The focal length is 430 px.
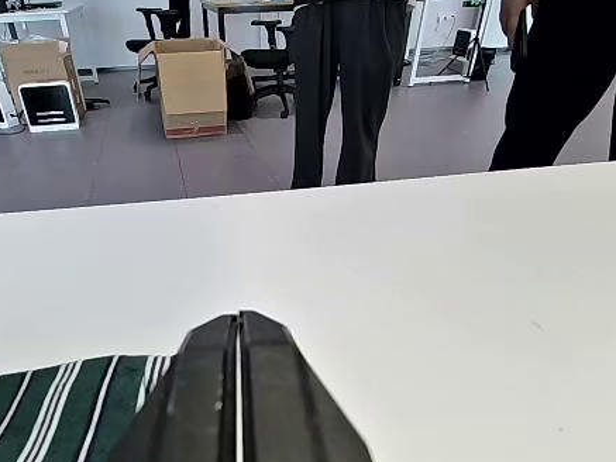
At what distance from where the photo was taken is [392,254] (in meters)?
0.307

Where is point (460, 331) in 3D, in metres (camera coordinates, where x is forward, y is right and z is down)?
(0.246, 0.084, 0.057)

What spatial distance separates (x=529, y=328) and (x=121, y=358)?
222 mm

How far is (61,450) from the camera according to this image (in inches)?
5.99

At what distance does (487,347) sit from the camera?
23.7 centimetres

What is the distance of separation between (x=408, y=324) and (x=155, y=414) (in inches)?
8.15

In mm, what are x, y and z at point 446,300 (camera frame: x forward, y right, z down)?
(269, 83, 43)

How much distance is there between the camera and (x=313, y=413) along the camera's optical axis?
6.3cm

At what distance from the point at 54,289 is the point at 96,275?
27 mm

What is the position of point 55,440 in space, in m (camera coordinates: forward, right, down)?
(0.156, -0.102, 0.085)

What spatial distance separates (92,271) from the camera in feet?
0.894

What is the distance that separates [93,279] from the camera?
266 millimetres

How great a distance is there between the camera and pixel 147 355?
0.685ft

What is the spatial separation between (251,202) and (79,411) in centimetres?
22.4

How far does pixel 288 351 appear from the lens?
75mm

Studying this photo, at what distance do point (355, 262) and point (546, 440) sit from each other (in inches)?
5.67

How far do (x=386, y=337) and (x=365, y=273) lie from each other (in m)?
0.056

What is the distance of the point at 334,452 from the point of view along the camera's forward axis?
0.058 meters
